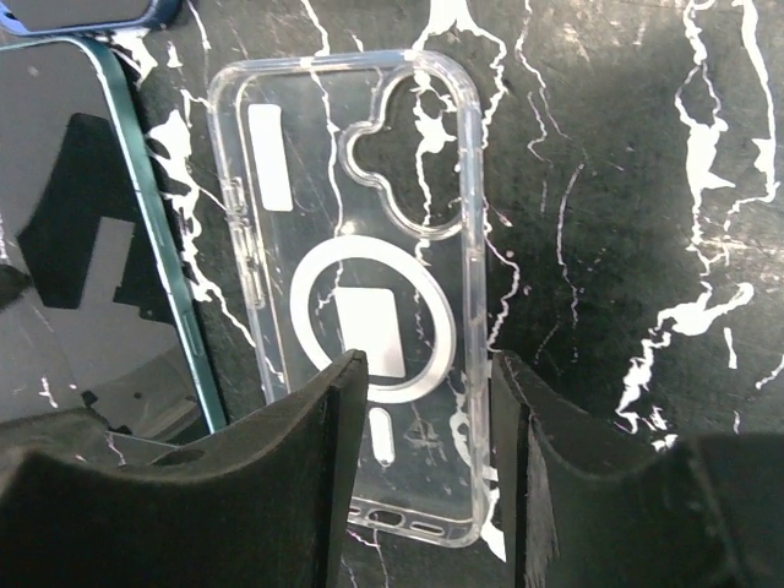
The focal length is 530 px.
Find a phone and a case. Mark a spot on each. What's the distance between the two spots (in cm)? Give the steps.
Phone: at (43, 101), depth ≈ 17.5 cm
Case: at (364, 278), depth ≈ 16.0 cm
Difference in the image plane ≈ 12.6 cm
Depth difference = 17.5 - 16.0 = 1.5 cm
Straight-line distance = sqrt(difference in the image plane^2 + depth difference^2) = sqrt(12.6^2 + 1.5^2) = 12.7 cm
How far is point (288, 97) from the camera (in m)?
0.15
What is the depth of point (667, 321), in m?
0.14
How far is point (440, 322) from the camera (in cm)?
15.7
